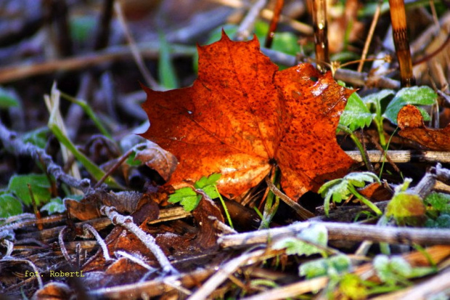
Judging by eye, the small green seedling at (x=377, y=111) is 0.278 meters from the camera.
The straight-line distance between the small green seedling at (x=377, y=111) and the leaf stem at (x=81, y=156) is 0.157 meters.
The spot at pixel (x=197, y=157) lies at a distance from the maple leaf at (x=250, y=122) of about 0.029 meters.
